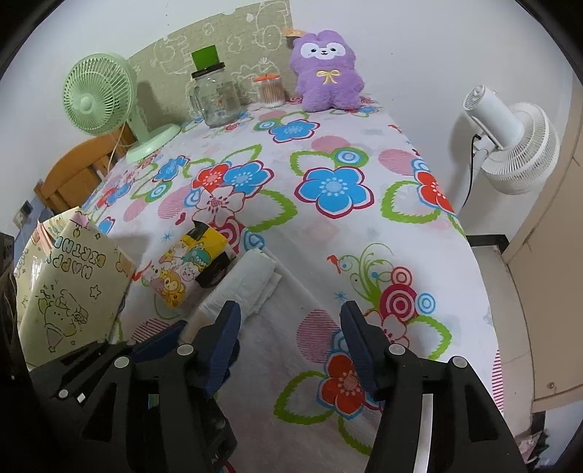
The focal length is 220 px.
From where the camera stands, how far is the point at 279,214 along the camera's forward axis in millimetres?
215

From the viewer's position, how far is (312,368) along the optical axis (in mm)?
129

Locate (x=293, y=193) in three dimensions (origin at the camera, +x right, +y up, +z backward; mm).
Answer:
(4, 58, -232)

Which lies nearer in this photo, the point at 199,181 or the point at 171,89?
the point at 199,181

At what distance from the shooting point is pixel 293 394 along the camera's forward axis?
0.394 ft

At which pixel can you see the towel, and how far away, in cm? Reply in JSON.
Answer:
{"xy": [237, 287], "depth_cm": 15.3}

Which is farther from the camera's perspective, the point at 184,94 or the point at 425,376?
the point at 184,94

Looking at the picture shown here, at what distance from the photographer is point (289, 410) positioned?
114mm

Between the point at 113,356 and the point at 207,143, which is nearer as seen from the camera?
the point at 113,356

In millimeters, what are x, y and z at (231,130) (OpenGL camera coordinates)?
(-114, 234, -387)

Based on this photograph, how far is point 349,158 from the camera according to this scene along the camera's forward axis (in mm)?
258

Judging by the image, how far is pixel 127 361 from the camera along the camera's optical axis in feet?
0.207

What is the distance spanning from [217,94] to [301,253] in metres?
0.400

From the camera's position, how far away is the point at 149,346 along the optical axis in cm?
10.9

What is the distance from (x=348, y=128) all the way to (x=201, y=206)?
0.253 meters

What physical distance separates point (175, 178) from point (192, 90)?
365 millimetres

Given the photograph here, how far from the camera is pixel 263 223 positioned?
212 mm

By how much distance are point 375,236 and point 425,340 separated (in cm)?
9.5
